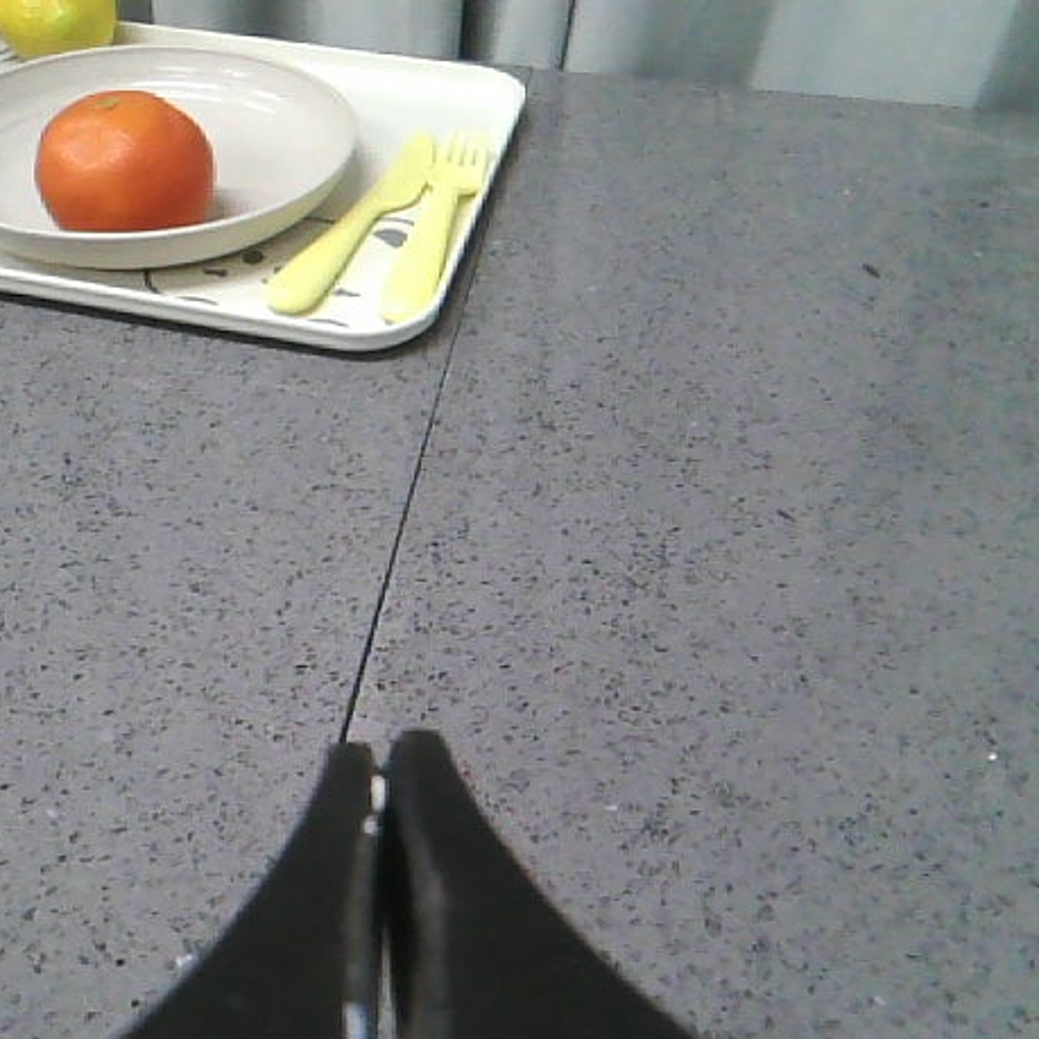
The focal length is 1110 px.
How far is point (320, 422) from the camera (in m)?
0.41
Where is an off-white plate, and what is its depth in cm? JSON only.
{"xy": [277, 125], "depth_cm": 58.2}
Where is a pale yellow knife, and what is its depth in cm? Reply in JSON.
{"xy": [297, 288], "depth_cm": 45.7}
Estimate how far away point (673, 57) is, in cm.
65.0
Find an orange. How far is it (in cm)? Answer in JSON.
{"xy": [125, 159], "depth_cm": 44.1}
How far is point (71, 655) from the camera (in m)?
0.33
